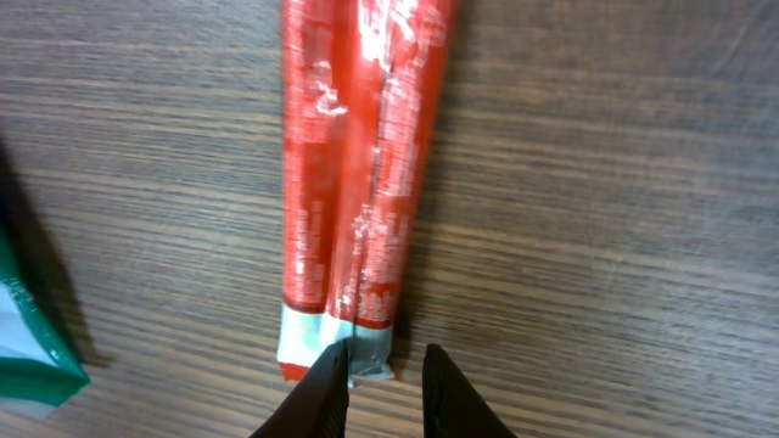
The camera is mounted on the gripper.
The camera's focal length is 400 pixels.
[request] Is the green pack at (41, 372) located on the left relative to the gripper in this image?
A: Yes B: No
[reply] A
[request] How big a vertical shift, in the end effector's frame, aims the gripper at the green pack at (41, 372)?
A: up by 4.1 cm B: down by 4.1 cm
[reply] B
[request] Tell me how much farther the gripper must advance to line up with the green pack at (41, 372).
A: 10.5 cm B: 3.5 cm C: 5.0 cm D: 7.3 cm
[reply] B
